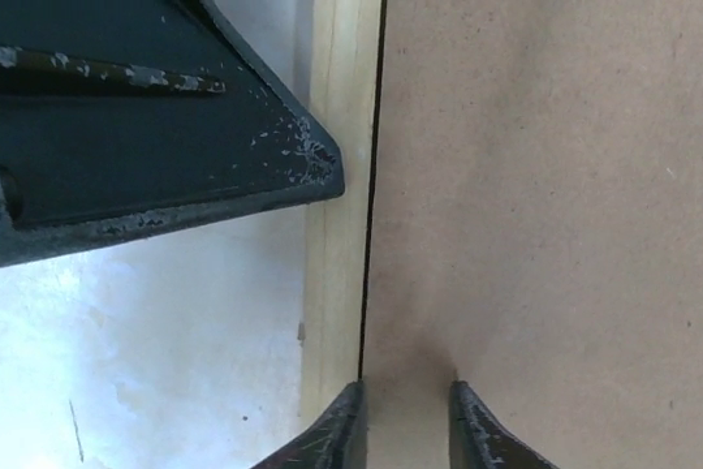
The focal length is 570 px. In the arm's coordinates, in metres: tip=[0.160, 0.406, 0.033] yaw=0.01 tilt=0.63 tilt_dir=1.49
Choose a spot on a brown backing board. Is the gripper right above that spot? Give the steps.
Brown backing board: at (676, 201)
Where the gripper would land: (410, 385)
Offset right in the image: about 0.069 m
Offset up in the image: about 0.049 m
Image right, in the arm's axes = (cos(yaw), sin(yaw)) = (cos(0.01), sin(0.01)) = (1.000, 0.010)
Image up, in the arm's axes = (-sin(yaw), cos(yaw)) = (-0.010, 1.000)
Move = offset right * image right + offset up * image up = 0.069 * (1.000, 0.010) + 0.049 * (-0.010, 1.000) = (0.069, 0.050) m
New position = tip + move = (0.160, 0.406) + (0.069, 0.050) = (0.229, 0.456) m
Distance to move = sqrt(0.069^2 + 0.050^2) = 0.085 m
Lined up (within 0.02 m)? 0.085 >= 0.02, so no
